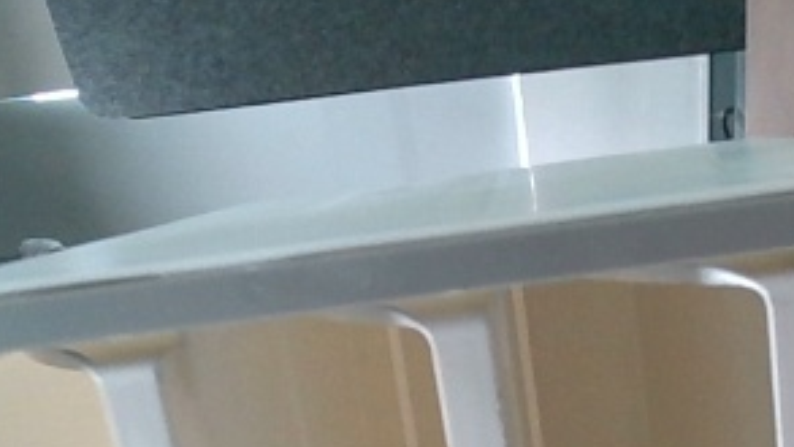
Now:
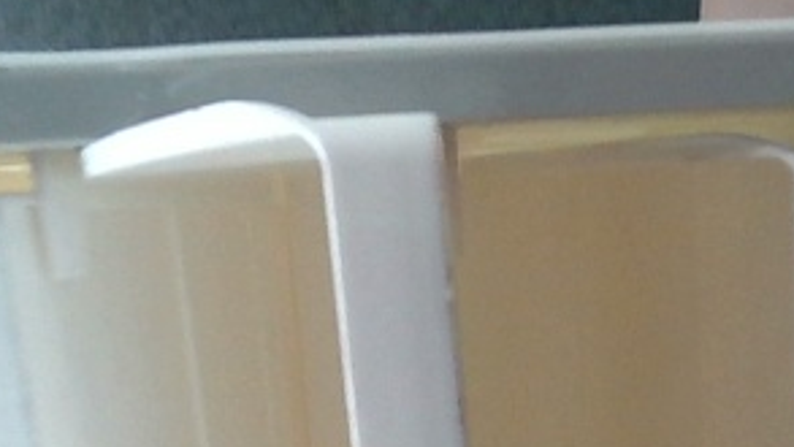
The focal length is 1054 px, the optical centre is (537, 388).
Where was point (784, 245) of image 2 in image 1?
[763, 348]
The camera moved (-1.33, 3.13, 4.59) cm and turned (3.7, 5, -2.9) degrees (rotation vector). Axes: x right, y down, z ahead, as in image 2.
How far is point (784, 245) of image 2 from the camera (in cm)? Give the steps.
Match in image 1: (763, 348)
Lens distortion: small
Corrected for the turn = (763, 348) rotated by (-3.7, -5, 2.9) degrees = (668, 425)
Disparity in y = 425 - 245 = 180 px
Pixels from centre = 425 - 388 = 37 px
Depth = (focal length · move down - pixels from centre · move ahead) / disparity = (1054 · 3.13 - 37 · 4.59) / 180 = (3299.02 - 169.83) / 180 = 3129.19 / 180 = 17.4 cm
